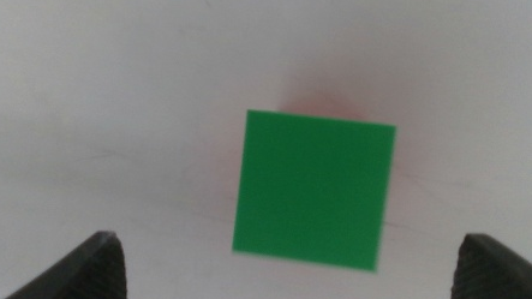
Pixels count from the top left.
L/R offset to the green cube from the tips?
right by 12 millimetres

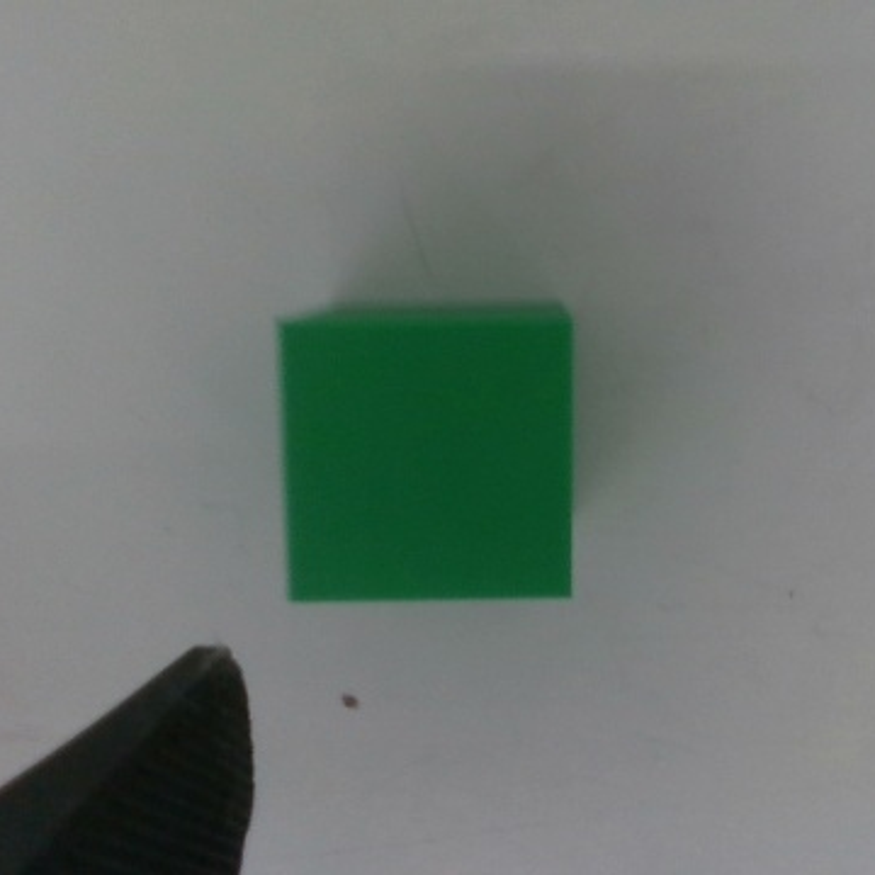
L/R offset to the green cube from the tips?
left by 23 millimetres

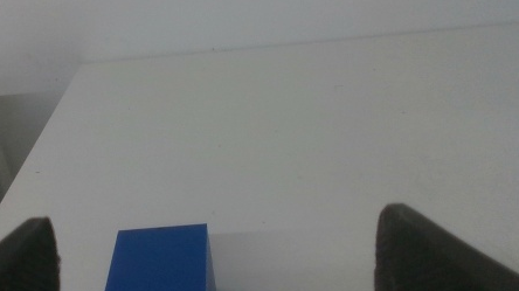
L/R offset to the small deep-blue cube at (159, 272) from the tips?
left by 26 millimetres

